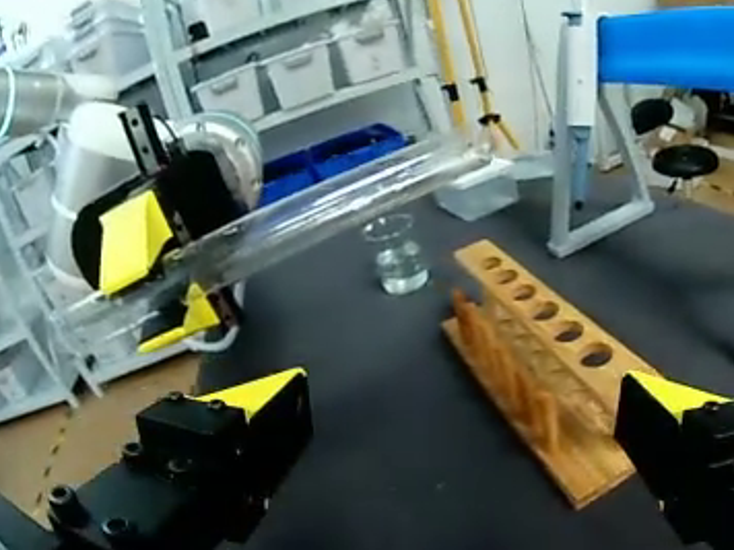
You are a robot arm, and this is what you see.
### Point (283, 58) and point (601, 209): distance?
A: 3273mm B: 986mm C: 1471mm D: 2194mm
C: 1471mm

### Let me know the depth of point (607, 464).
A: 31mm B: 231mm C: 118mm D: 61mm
B: 231mm

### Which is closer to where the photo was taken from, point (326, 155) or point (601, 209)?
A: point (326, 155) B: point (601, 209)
B: point (601, 209)

